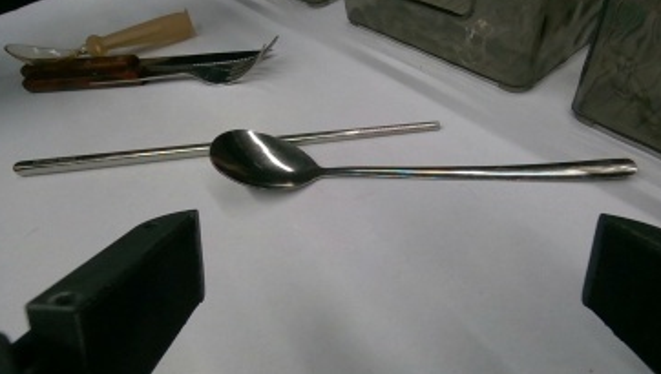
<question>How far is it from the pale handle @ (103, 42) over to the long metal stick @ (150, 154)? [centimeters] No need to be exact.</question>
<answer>16 centimeters</answer>
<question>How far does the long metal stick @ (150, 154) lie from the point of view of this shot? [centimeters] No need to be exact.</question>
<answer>22 centimeters</answer>
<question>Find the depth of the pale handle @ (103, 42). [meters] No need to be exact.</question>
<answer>0.32 meters</answer>
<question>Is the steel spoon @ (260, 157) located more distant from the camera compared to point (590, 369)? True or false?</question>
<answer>True</answer>
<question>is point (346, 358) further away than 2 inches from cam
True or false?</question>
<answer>True</answer>
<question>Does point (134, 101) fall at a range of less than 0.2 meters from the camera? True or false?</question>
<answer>False</answer>
